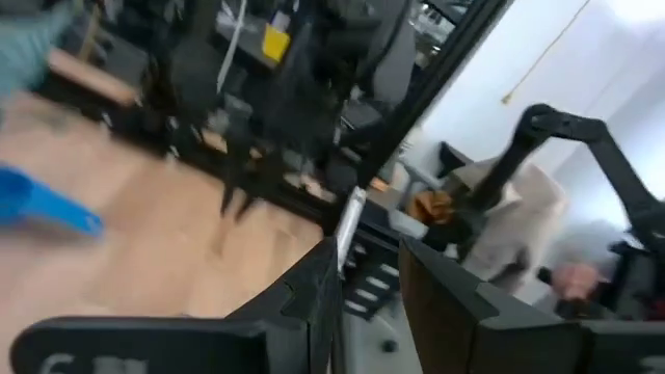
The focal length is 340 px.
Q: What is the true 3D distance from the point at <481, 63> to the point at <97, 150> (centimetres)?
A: That's roughly 313.2 cm.
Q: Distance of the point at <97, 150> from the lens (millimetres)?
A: 507 mm or so.
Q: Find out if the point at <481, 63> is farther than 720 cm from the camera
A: nope
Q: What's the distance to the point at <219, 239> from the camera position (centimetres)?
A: About 50.5 cm.
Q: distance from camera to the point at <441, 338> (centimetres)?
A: I'd say 7.3 cm.
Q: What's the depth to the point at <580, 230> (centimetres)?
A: 265.0 cm or so.
